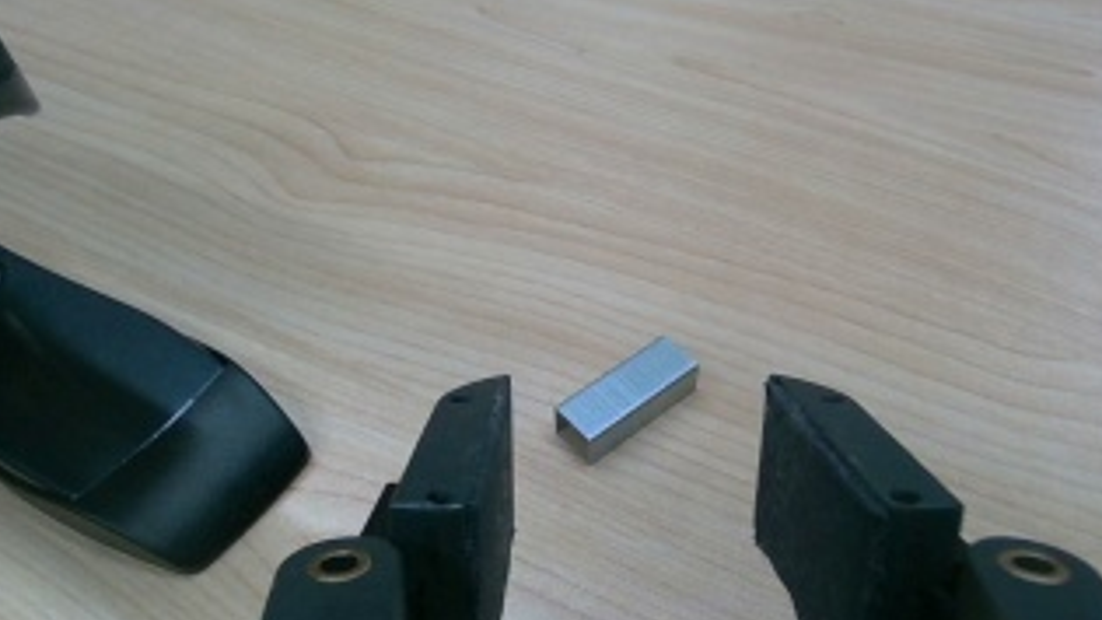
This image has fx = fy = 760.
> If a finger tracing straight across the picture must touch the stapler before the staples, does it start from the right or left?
Left
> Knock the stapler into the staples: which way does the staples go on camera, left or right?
Right
